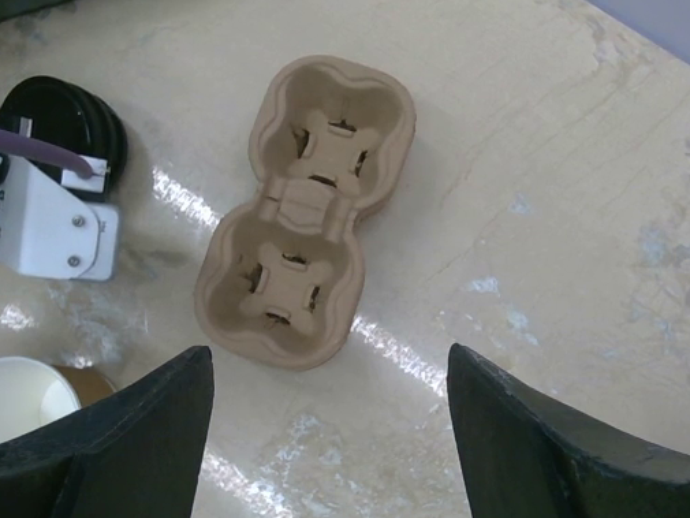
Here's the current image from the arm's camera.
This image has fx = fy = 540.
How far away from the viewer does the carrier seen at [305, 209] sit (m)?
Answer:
0.361 meters
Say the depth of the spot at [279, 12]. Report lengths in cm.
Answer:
45.9 centimeters
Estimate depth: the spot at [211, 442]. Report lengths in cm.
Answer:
40.2 centimeters
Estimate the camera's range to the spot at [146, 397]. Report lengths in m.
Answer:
0.101 meters
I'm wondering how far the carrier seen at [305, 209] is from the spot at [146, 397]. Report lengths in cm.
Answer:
26.7 centimeters
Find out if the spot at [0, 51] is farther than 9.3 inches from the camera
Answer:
yes
